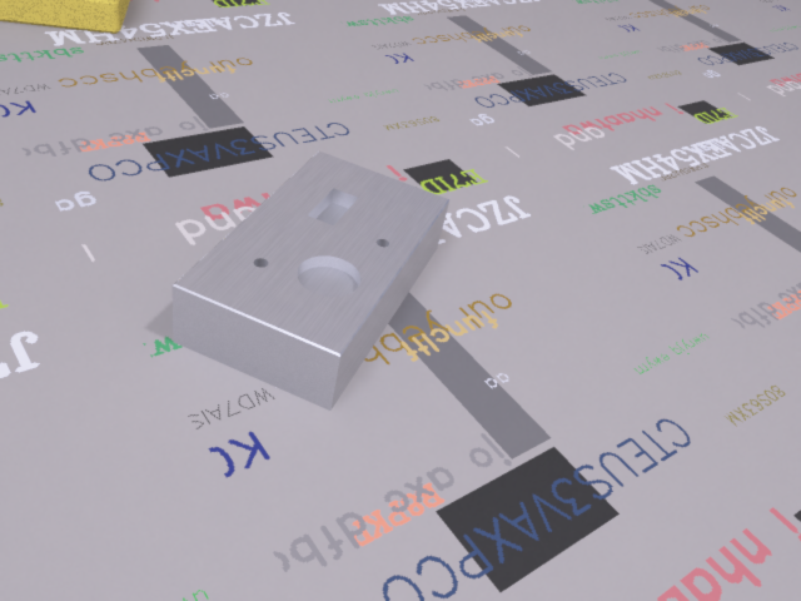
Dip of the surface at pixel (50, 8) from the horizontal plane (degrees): 90
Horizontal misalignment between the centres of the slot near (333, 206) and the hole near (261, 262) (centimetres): 4.2
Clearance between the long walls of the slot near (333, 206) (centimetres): 1.0
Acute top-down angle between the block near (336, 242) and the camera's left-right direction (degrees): 68
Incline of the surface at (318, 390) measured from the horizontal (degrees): 90
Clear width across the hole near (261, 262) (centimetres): 0.5
